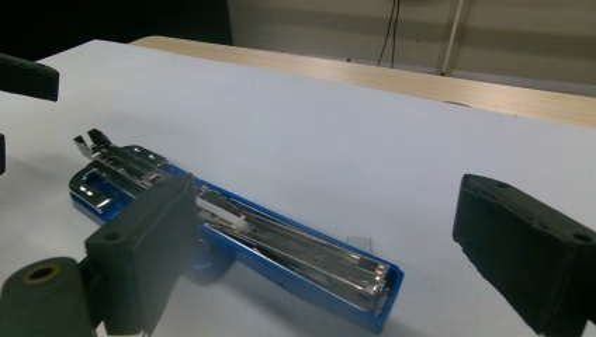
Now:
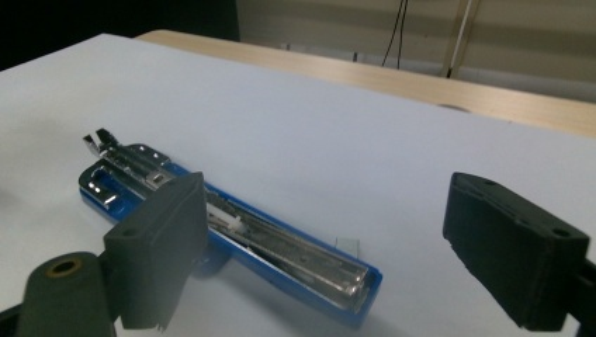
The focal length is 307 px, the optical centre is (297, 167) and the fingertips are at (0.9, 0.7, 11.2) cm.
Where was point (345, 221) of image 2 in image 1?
[354, 220]
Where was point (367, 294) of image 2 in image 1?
[387, 294]
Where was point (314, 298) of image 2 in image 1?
[330, 299]
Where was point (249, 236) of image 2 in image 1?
[255, 236]
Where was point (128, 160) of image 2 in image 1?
[123, 161]
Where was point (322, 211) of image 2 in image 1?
[329, 209]
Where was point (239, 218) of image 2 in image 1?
[244, 217]
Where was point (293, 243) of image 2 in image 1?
[304, 242]
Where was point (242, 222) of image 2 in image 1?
[247, 221]
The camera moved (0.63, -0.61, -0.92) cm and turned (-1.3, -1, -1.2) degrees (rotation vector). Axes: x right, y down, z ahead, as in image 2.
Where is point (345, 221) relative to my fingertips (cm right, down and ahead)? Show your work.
Same point in image 1: (354, 220)
Lens distortion: small
Corrected for the turn = (354, 220) rotated by (1.3, 1, 1.2) degrees = (358, 214)
Disparity in x = 358 − 345 = 13 px
Pixels from centre = 358 − 297 = 61 px
Depth = (focal length × move right − pixels from centre × move ahead) / disparity = (307 × 0.63 − 61 × (-0.92)) / 13 = (193.41 − (-56.12)) / 13 = 249.53 / 13 = 19.2 cm
Right of the camera = (x − centre x) × depth / focal length = (345 − 297) × 19.2 / 307 = 3.0 cm
Down from the camera = (y − centre y) × depth / focal length = (221 − 167) × 19.2 / 307 = 3.4 cm
From the fingertips = (right, down, depth) − fingertips = (3.0, 3.4, 19.2) − (0.9, 0.7, 11.2) = (2.1, 2.7, 8.0) cm
Between the fingers? no
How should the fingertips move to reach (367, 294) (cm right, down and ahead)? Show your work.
Same point in image 1: (387, 294)
Lens distortion: small
Corrected for the turn = (387, 294) rotated by (1.3, 1, 1.2) degrees = (389, 288)
Disparity in x = 389 − 367 = 22 px
Pixels from centre = 389 − 297 = 92 px
Depth = (focal length × move right − pixels from centre × move ahead) / disparity = (307 × 0.63 − 92 × (-0.92)) / 22 = (193.41 − (-84.64)) / 22 = 278.05 / 22 = 12.6 cm
Right of the camera = (x − centre x) × depth / focal length = (367 − 297) × 12.6 / 307 = 2.9 cm
Down from the camera = (y − centre y) × depth / focal length = (294 − 167) × 12.6 / 307 = 5.2 cm
From the fingertips = (right, down, depth) − fingertips = (2.9, 5.2, 12.6) − (0.9, 0.7, 11.2) = (2.0, 4.5, 1.4) cm
Between the fingers? no
